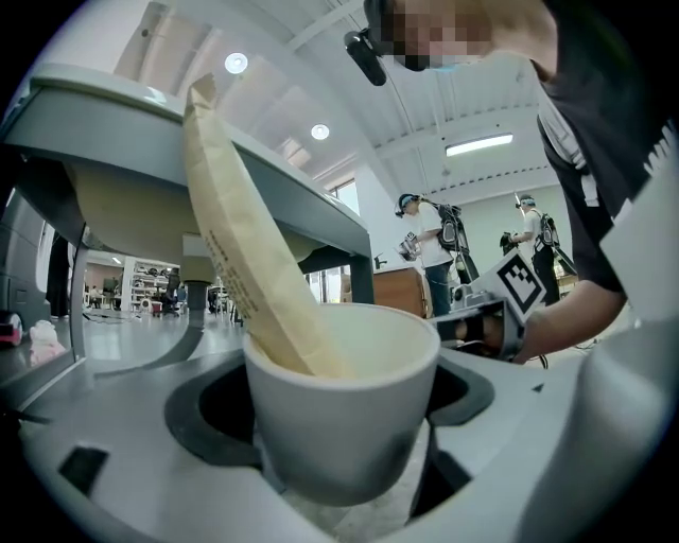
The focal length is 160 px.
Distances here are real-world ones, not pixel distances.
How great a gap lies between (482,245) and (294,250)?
13.804 feet

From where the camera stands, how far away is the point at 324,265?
0.517 m

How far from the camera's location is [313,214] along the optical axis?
261mm

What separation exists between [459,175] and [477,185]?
2.024ft

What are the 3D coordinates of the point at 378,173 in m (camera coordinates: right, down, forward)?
(0.692, -1.676, 2.469)

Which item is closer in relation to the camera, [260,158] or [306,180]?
[260,158]

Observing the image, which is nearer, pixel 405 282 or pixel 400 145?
pixel 405 282

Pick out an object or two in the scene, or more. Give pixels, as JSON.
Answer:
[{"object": "white cup", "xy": [340, 413]}]

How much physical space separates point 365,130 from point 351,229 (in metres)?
2.494

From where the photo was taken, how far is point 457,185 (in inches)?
116.50

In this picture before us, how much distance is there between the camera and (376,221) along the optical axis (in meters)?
4.182

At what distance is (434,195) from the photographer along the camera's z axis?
334.3 centimetres

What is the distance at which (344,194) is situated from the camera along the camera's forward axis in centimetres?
547.9

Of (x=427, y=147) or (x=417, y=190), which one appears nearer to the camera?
(x=427, y=147)

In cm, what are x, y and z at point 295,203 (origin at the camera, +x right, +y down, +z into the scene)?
(-6.5, -10.3, 23.0)

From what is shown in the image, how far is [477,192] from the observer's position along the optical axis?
108.72 inches

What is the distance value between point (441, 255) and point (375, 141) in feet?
6.945

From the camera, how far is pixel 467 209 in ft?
9.996
